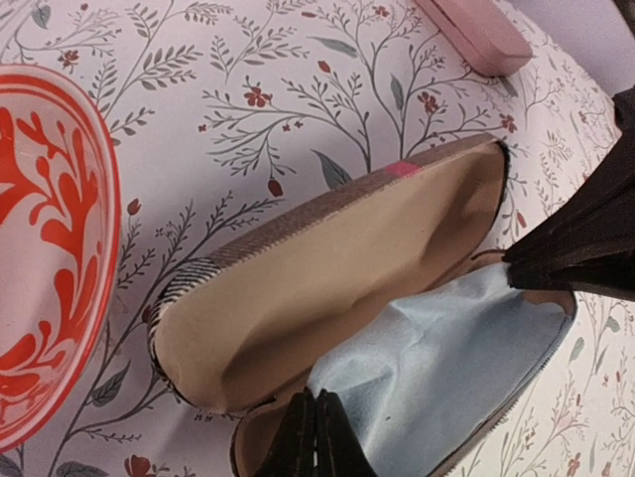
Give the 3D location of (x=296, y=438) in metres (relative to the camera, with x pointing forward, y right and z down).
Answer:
(0.066, -0.004, 0.046)

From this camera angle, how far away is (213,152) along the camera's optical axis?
0.470ft

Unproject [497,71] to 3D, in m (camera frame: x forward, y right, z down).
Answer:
(0.217, 0.143, -0.127)

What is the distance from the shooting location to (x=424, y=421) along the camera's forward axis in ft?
0.343

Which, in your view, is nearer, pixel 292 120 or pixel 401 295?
pixel 401 295

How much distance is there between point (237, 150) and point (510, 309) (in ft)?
0.458

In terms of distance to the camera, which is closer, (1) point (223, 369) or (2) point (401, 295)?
(1) point (223, 369)

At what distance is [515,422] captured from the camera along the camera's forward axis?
5.62 inches

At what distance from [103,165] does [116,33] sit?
13.9cm

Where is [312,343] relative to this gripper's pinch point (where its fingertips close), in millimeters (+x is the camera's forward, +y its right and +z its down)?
(25, -1, -12)

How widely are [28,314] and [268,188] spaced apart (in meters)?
0.111

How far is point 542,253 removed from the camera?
0.108 metres

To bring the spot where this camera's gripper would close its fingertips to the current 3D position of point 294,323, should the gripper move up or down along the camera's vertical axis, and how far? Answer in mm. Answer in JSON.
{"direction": "up", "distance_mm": 22}

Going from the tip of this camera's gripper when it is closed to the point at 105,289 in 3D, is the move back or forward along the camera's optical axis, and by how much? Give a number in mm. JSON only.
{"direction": "back", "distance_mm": 32}

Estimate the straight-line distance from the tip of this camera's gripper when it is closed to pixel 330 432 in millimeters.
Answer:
26

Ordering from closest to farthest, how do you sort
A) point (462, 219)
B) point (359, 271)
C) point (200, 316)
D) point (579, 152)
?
point (200, 316), point (359, 271), point (462, 219), point (579, 152)

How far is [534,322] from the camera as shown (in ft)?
0.396

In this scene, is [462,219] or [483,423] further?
[462,219]

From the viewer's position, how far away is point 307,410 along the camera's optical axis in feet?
0.259

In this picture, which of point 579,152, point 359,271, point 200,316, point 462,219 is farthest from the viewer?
point 579,152

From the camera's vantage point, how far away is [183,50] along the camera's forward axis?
0.156 m

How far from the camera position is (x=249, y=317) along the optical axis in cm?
9.8

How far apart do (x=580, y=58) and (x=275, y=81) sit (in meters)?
0.471

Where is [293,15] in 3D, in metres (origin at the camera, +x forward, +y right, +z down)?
(0.186, -0.014, -0.140)

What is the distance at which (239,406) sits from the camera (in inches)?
4.26

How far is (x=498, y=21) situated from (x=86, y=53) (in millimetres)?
297

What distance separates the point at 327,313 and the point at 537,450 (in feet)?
0.532
